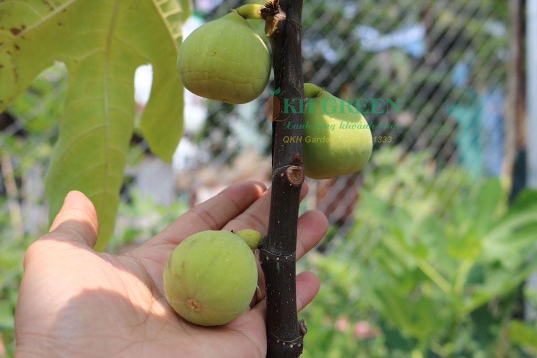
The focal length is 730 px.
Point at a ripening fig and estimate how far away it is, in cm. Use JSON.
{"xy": [333, 136], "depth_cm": 34.8}
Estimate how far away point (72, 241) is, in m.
0.360
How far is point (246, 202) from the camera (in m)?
0.467
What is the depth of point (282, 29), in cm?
32.2
